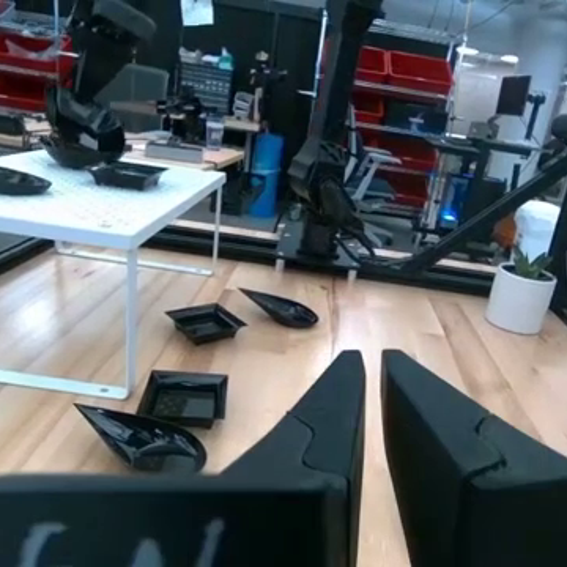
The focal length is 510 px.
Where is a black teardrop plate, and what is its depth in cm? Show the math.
Pixel: (290, 314)
Opposite edges: (251, 300), (316, 322)
Apparent span = √((316 - 251)² + (322 - 300)²) = 69 px
Physical span ≈ 8.2 cm
Distance = focal length × physical span / apparent span = 510 × 8.2 / 69 = 60.6 cm
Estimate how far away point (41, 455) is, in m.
0.332
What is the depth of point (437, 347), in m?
0.585
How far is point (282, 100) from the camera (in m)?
3.453
